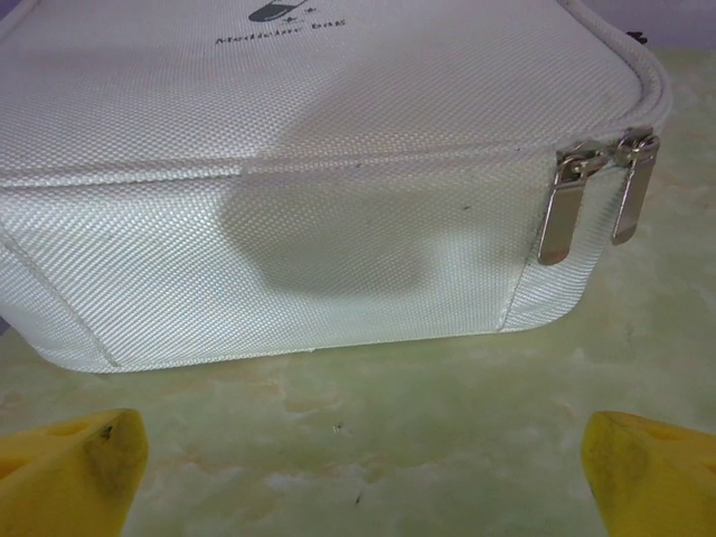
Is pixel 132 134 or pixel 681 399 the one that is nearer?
pixel 132 134

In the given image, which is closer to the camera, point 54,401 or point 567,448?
point 567,448

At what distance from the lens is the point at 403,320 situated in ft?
0.559

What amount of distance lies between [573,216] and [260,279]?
0.322ft

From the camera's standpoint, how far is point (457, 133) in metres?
0.118

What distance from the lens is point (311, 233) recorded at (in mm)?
126

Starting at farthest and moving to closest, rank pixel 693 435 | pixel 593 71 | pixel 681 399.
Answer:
1. pixel 681 399
2. pixel 593 71
3. pixel 693 435

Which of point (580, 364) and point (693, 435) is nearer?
point (693, 435)

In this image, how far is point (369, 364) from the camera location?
7.04 inches

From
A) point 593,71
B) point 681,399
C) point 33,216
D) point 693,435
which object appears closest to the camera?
point 693,435

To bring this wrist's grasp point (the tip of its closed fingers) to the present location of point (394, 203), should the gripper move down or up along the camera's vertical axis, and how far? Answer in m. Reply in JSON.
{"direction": "up", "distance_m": 0.048}

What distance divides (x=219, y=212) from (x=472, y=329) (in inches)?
4.39

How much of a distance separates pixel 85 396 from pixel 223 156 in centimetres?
12.5

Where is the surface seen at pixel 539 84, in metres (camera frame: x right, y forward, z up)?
(0.054, 0.130, 0.055)

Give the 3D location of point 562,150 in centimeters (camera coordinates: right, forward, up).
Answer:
(5.6, 12.0, 3.2)

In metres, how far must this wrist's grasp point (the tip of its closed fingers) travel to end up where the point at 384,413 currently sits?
0.075

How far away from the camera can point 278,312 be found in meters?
0.158

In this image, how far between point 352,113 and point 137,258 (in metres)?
0.076

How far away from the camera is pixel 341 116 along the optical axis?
0.121 metres

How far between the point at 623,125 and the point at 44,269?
0.173 metres

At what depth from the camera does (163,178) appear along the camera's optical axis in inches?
4.49

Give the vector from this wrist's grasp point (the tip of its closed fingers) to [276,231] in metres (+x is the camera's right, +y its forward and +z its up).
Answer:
(-0.024, 0.029, 0.040)

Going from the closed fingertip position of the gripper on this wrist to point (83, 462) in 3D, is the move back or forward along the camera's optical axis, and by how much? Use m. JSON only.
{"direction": "back", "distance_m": 0.021}

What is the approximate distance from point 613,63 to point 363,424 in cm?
15.0

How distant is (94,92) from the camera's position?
136mm

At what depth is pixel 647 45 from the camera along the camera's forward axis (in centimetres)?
36.7

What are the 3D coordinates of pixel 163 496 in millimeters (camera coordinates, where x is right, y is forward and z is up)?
(-66, 149, -78)
